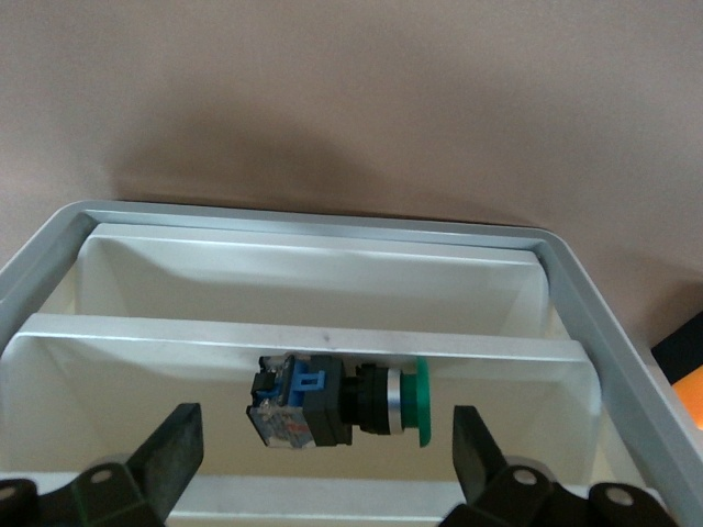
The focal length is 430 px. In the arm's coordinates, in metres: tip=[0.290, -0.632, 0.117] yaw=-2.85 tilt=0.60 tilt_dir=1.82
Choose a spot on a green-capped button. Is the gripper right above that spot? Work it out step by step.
Green-capped button: at (341, 401)
Where the gripper would land: (332, 372)
Error right in the picture ~ 0.003 m
Error up in the picture ~ -0.010 m
Picture right, in the arm's axes = (cos(yaw), sin(yaw)) = (cos(-2.85), sin(-2.85)) = (-0.958, -0.287)
Picture up, in the arm's axes = (-sin(yaw), cos(yaw)) = (0.287, -0.958)
Move = error right * picture right + error up * picture up = 0.003 * (-0.958, -0.287) + (-0.010) * (0.287, -0.958) = (-0.006, 0.009) m
New position = tip + move = (0.290, -0.632) + (-0.006, 0.009) = (0.284, -0.623) m
Length of the move = sqrt((-0.006)**2 + 0.009**2) = 0.011 m
Lined up (within 0.02 m)? 0.011 < 0.02, so yes
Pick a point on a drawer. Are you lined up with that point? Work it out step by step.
Drawer: at (330, 275)
Where the gripper would land: (332, 372)
Error right in the picture ~ -0.006 m
Error up in the picture ~ -0.007 m (as if seen from straight overhead; perspective puts the point's pixel above the landing spot)
Picture right, in the arm's axes = (cos(yaw), sin(yaw)) = (cos(-2.85), sin(-2.85)) = (-0.958, -0.287)
Picture up, in the arm's axes = (-sin(yaw), cos(yaw)) = (0.287, -0.958)
Move = error right * picture right + error up * picture up = -0.006 * (-0.958, -0.287) + (-0.007) * (0.287, -0.958) = (0.004, 0.008) m
New position = tip + move = (0.290, -0.632) + (0.004, 0.008) = (0.294, -0.624) m
Length of the move = sqrt(0.004**2 + 0.008**2) = 0.009 m
Lined up (within 0.02 m)? 0.009 < 0.02, so yes
